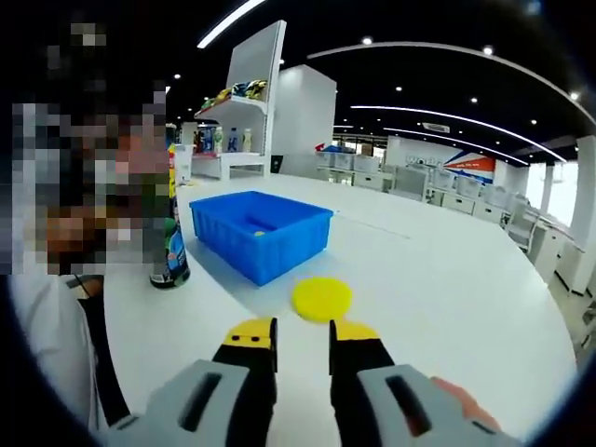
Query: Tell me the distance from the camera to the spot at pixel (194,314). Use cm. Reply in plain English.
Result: The spot at pixel (194,314) sits about 17.8 cm away.
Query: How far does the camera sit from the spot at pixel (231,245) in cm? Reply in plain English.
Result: 25.7 cm or so.
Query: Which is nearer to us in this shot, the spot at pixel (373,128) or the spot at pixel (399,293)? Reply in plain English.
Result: The closer one is the spot at pixel (399,293).
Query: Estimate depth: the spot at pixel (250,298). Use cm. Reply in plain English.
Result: The depth is 22.1 cm.
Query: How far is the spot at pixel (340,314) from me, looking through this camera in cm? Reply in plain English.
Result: Somewhere near 20.6 cm.
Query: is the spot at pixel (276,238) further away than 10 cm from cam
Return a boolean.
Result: True
